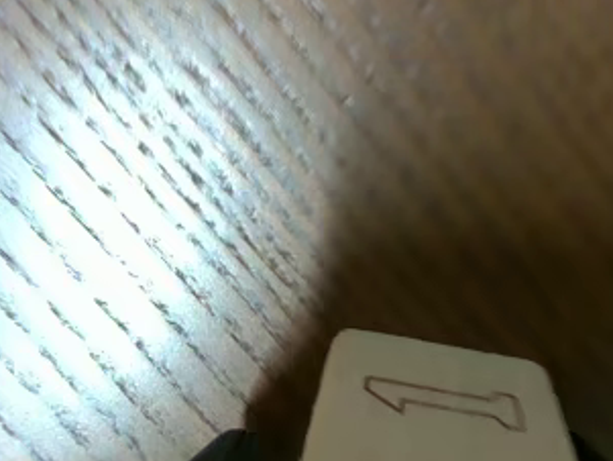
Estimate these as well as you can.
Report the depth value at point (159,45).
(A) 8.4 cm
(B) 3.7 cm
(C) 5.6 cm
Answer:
A
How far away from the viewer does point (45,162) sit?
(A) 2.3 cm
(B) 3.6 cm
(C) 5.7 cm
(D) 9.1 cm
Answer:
D
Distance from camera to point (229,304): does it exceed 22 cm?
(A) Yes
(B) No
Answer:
B
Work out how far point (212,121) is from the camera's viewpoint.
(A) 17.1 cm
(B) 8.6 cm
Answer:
B
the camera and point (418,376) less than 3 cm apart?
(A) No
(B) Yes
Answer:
A
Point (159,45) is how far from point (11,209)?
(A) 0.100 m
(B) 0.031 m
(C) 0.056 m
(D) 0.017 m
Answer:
B
